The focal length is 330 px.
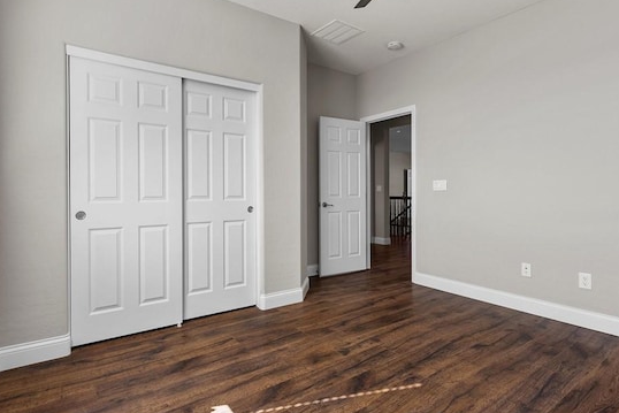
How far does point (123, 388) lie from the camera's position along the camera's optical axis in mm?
1789

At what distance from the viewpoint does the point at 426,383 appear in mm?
1940

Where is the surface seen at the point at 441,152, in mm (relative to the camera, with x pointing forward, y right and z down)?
(3800, 1453, -608)

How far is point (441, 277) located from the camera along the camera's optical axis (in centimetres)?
383

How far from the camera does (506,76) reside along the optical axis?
3239 millimetres

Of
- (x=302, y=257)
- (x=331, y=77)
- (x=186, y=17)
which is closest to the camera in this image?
(x=186, y=17)

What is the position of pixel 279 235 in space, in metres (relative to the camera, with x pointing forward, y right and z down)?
(3.17, -0.30, 0.27)

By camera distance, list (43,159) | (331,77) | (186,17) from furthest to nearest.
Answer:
(331,77) > (186,17) > (43,159)

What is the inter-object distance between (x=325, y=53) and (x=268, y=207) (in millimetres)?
2149

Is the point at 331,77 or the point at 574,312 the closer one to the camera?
the point at 574,312

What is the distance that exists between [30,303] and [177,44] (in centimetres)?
209

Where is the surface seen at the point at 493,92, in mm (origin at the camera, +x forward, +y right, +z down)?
(3343, 1778, -1117)

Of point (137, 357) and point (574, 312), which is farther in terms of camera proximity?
point (574, 312)

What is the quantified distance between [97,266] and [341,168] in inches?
117

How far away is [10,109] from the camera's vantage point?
1.89m

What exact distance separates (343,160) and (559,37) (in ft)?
7.80

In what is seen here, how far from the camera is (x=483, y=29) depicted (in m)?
3.39

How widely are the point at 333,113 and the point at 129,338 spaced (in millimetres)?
3489

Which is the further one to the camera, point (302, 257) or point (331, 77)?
point (331, 77)

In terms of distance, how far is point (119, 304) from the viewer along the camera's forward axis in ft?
7.77

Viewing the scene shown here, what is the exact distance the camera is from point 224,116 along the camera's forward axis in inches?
113

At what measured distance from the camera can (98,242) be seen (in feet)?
7.44

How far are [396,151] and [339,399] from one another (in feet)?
37.9
